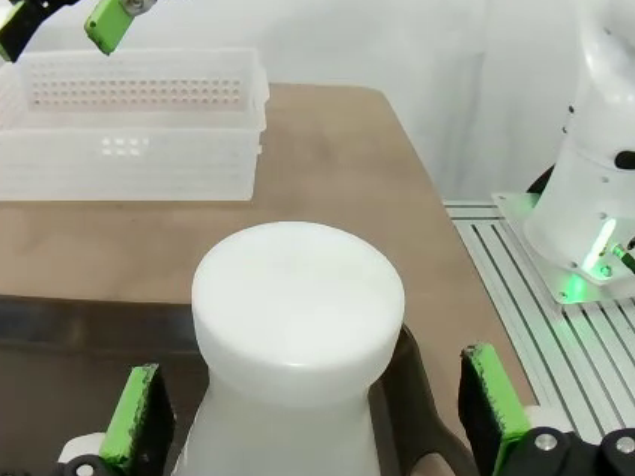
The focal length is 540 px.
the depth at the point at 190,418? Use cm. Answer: 28.5
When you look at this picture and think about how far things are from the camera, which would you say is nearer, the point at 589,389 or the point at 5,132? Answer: point at 5,132
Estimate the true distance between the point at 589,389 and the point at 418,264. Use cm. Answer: 27.9
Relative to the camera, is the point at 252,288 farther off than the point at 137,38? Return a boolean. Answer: false
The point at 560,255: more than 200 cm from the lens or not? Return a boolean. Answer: false
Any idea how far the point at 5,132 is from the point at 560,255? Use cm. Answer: 64.9
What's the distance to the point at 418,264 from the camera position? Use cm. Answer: 42.2
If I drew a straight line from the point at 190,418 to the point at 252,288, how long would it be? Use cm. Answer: 18.5
